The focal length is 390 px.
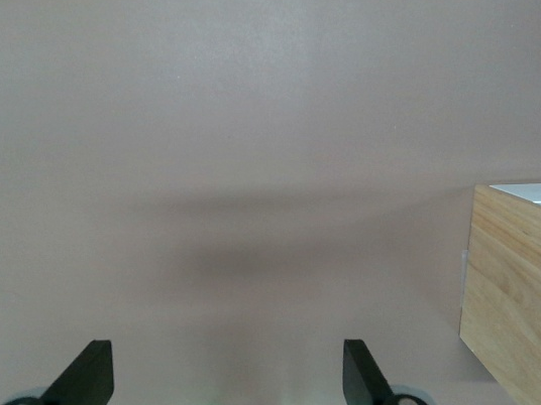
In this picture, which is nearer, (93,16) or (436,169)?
(93,16)

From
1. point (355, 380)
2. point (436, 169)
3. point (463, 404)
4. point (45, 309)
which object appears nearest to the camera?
point (355, 380)

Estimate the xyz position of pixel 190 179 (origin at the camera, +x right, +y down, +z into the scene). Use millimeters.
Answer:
(-118, -33, 571)

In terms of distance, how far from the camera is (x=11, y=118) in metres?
0.540

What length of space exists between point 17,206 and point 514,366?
73.4 centimetres

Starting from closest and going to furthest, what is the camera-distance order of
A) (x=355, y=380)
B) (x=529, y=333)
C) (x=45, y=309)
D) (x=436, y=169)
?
(x=355, y=380) < (x=529, y=333) < (x=436, y=169) < (x=45, y=309)

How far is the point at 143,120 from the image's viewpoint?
54.7cm

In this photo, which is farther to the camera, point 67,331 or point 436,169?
point 67,331

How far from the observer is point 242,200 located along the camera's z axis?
582mm

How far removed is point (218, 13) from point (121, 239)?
0.356 meters

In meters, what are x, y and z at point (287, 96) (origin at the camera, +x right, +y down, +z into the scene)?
(0.023, -0.148, 0.544)

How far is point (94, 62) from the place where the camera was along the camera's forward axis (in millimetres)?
525

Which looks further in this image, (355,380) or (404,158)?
(404,158)

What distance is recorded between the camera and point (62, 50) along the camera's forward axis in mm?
519

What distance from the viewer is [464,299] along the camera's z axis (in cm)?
63.0

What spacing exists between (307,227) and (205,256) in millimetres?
163

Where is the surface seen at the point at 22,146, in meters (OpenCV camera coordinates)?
(-0.362, -0.082, 0.551)

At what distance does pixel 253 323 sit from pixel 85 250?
0.955 feet

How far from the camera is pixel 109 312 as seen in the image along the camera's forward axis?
0.623 m

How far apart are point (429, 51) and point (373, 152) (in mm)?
152

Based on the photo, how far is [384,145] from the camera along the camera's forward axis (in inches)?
22.29

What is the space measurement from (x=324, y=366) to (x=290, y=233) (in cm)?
24.4

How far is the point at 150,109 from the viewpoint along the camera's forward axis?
54.3 cm
